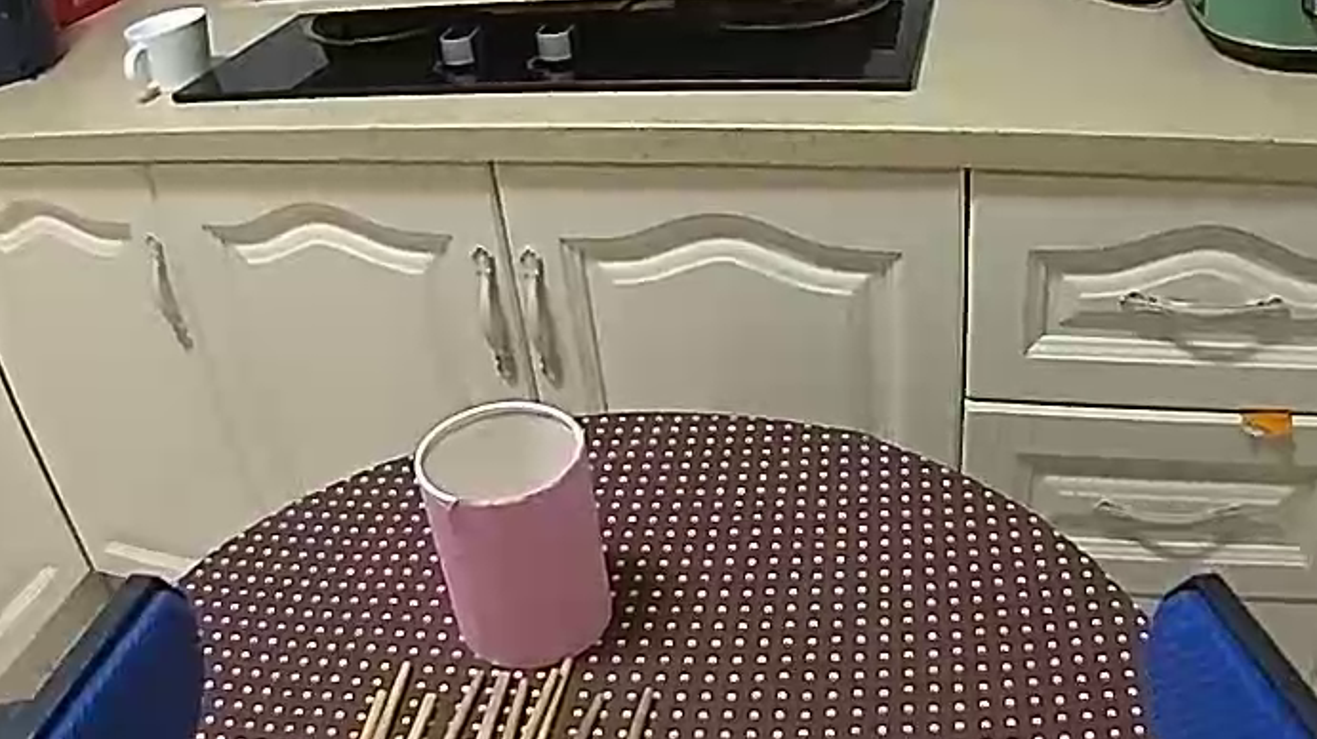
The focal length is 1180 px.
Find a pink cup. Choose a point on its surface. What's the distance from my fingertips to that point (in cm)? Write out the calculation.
Where the fingertips would meet: pixel (682, 582), depth: about 12.9 cm
Pink cup: pixel (509, 619), depth: about 53.4 cm
Ahead = object depth - fingertip depth = 53.4 - 12.9 = 40.5 cm
Right of the fingertips: about -7.8 cm
Down from the fingertips: about 13.4 cm
Total distance = sqrt(ahead^2 + right^2 + down^2) = sqrt(40.5^2 + (-7.8)^2 + 13.4^2) = 43.4 cm
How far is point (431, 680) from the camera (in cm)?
55.0
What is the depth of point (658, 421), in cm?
73.0
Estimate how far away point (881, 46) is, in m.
1.039
